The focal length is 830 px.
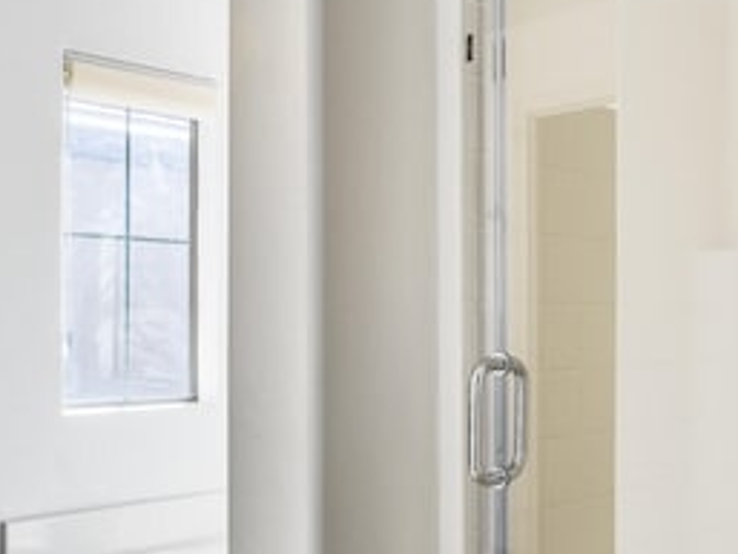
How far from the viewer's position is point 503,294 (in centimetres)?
120

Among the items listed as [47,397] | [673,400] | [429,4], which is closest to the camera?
[673,400]

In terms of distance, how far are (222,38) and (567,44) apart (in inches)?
84.2

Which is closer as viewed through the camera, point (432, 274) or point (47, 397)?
point (432, 274)

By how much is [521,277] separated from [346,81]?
37cm

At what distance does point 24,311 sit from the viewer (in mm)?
2540

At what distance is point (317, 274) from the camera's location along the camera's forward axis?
1.16m

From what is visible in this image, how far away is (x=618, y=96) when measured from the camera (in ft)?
3.67

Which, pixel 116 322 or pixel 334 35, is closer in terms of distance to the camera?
pixel 334 35

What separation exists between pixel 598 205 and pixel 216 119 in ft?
7.26

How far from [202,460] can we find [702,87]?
2347mm

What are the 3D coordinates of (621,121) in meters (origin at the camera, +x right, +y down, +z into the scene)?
(0.32, -0.19, 1.11)

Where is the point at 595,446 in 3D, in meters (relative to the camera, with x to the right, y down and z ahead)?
(0.30, 0.23, 1.12)

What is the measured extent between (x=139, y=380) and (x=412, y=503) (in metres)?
2.00

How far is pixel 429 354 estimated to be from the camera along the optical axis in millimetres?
1202

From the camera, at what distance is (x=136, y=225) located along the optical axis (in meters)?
2.99

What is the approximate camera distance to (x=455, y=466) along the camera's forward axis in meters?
1.18

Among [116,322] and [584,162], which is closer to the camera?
[584,162]

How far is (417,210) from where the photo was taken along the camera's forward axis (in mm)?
1216

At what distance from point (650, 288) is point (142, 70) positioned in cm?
226

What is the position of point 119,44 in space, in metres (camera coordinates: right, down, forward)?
(-0.85, -0.78, 2.82)

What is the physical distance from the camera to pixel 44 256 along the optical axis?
260 cm

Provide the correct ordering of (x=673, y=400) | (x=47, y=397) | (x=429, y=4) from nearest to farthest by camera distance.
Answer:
(x=673, y=400) < (x=429, y=4) < (x=47, y=397)
